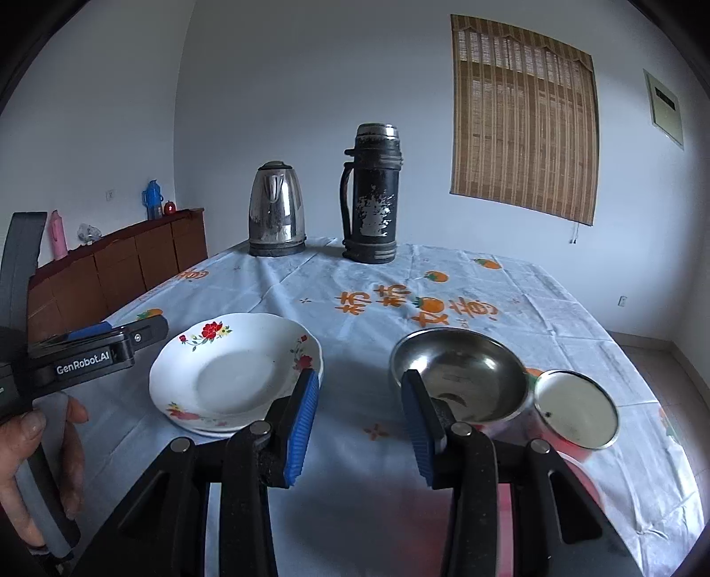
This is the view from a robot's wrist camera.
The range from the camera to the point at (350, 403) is 257mm.
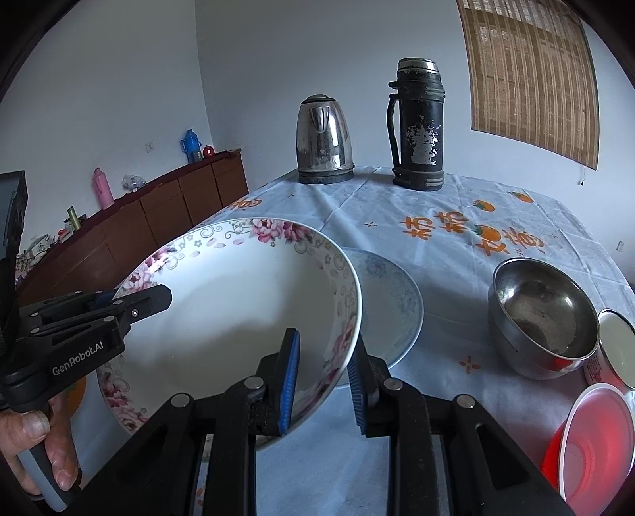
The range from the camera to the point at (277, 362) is 90mm.
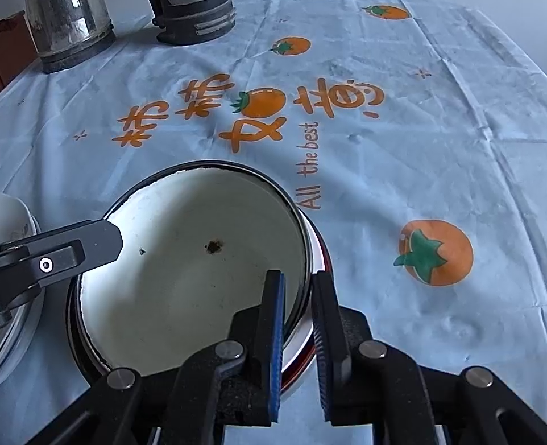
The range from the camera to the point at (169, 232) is 173mm.
